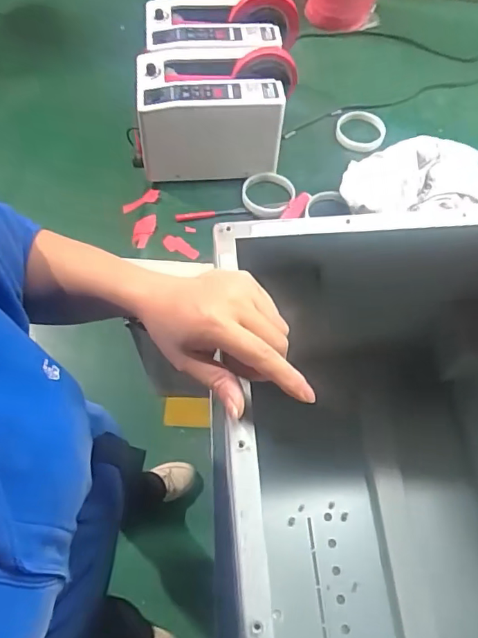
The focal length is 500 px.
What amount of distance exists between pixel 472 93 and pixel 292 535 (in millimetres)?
850

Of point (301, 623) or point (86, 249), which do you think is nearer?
point (86, 249)

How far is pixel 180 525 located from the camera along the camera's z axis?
4.002ft

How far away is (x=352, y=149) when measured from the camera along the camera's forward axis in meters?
0.841

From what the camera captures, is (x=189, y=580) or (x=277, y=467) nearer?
(x=277, y=467)

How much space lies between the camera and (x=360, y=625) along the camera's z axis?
53.7 cm

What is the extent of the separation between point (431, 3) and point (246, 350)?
1.161 metres

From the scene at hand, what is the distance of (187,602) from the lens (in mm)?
1142

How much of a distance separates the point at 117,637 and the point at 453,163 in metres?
1.139

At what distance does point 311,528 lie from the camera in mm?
578

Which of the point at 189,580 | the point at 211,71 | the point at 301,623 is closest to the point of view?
the point at 301,623

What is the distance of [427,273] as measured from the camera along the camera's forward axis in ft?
1.503

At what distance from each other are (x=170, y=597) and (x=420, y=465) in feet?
2.584

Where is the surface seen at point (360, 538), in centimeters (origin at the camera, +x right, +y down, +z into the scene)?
(13.8, 24.9, 57.0)

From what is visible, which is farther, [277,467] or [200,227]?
[200,227]

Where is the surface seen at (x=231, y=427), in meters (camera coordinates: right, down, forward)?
(-0.005, 0.068, 0.312)

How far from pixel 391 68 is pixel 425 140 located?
27.2cm

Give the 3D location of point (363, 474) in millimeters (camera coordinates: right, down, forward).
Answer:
(147, 183, 591)

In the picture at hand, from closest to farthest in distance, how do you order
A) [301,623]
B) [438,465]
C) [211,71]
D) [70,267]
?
[70,267] < [301,623] < [438,465] < [211,71]

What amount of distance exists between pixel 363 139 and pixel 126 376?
1015 millimetres

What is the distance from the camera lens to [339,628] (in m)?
0.536

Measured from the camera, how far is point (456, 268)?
0.449m

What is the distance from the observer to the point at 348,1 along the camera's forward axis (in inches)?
35.64
